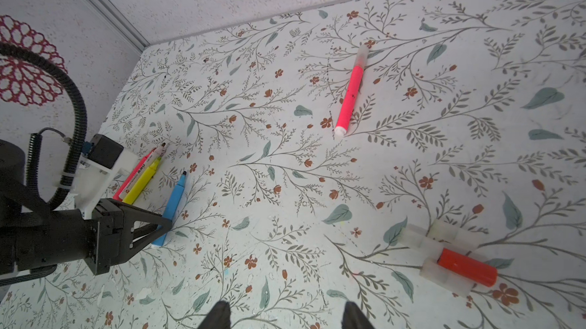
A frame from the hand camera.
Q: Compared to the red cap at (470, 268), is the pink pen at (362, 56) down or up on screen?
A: up
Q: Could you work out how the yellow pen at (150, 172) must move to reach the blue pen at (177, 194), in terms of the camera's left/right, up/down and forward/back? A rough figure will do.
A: right by 73 millimetres, down by 37 millimetres, back by 48 millimetres
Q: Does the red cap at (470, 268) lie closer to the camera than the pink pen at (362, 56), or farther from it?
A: closer
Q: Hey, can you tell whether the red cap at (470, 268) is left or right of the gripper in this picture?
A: right
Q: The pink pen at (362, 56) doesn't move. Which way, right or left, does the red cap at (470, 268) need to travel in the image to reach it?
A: left
